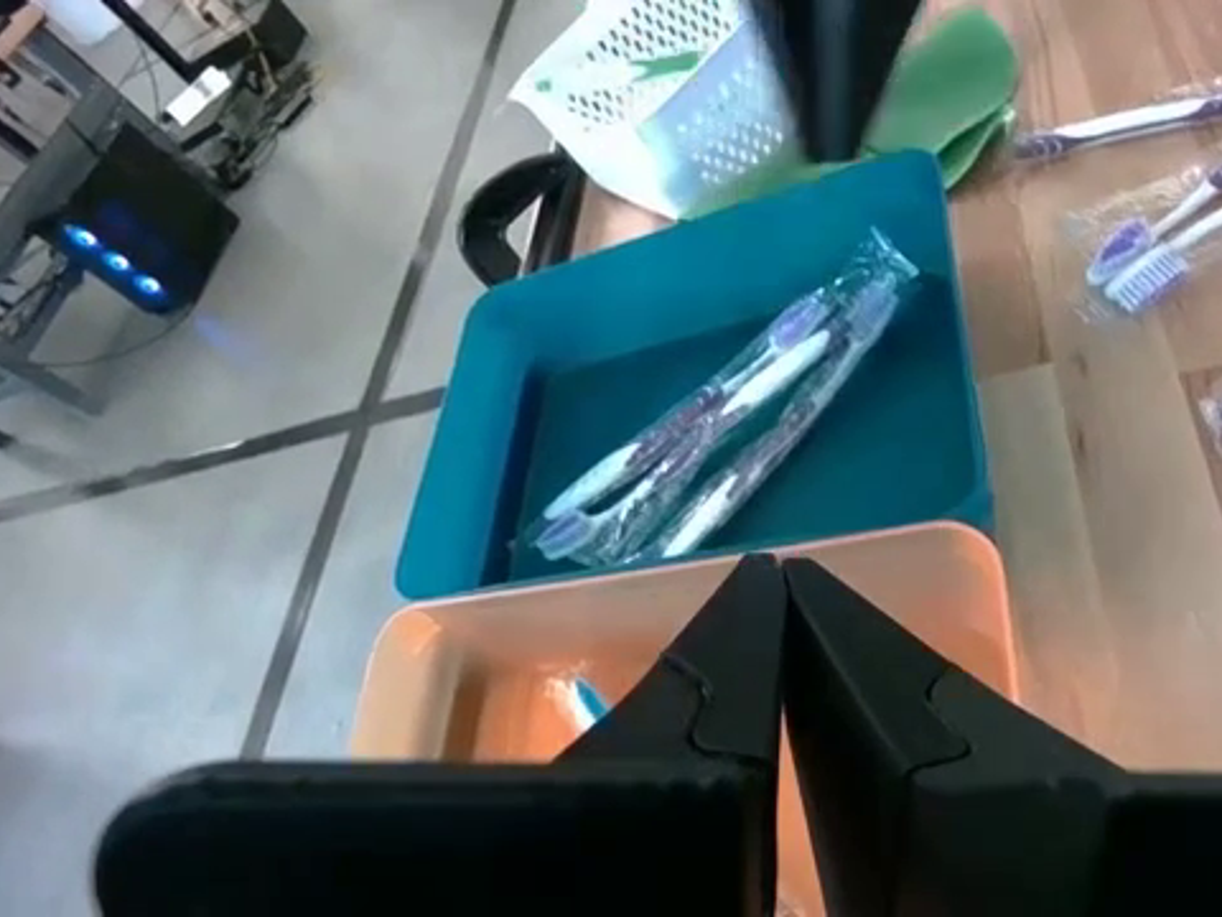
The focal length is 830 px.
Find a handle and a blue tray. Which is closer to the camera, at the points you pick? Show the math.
Handle: at (530, 179), depth ≈ 57.1 cm
Blue tray: at (604, 334), depth ≈ 46.2 cm
Depths: 46.2 < 57.1
Answer: blue tray
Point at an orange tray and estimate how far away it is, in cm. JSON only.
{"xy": [474, 658], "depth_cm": 37.9}
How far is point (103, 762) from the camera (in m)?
2.023
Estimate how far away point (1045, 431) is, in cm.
33.6
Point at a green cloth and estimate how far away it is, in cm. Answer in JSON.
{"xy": [943, 110], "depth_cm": 44.9}
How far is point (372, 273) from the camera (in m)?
2.718
